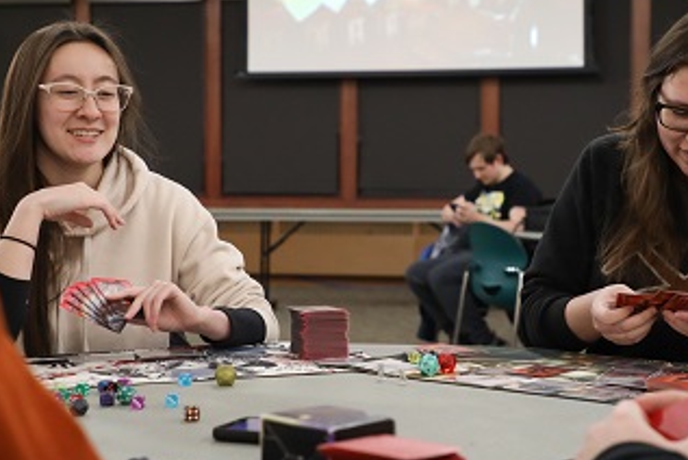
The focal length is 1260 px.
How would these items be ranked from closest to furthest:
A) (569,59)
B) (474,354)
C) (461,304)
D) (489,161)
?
(474,354) < (461,304) < (489,161) < (569,59)

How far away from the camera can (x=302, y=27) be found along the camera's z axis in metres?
10.4

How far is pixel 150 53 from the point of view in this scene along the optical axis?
10997 mm

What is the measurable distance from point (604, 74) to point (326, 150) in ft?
7.84

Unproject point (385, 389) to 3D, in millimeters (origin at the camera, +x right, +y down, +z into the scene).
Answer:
(72, 277, 2191)

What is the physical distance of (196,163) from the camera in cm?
1092

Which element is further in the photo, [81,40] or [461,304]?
[461,304]

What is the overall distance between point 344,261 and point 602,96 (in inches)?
99.8

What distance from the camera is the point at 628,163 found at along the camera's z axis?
2.74 m

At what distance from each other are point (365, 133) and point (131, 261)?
7.61 m

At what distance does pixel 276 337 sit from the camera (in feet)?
9.56

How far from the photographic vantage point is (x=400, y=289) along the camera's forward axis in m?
10.3

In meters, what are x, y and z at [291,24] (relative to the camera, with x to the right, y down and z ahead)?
(-0.43, -1.69, 10.39)

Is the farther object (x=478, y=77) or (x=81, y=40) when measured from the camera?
(x=478, y=77)

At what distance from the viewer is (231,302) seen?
9.45 feet

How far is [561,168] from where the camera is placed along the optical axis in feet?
32.7

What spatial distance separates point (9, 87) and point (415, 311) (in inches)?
256

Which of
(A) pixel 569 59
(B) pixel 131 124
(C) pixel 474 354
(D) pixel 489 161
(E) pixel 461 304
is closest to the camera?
(C) pixel 474 354

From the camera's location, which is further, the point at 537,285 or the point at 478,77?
the point at 478,77

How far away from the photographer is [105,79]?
2927mm

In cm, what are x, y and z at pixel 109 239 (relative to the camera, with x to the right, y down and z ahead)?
(-53, 2, 289)

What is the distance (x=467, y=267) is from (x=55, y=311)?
3.86 m

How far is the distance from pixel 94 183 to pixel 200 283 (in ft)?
1.14
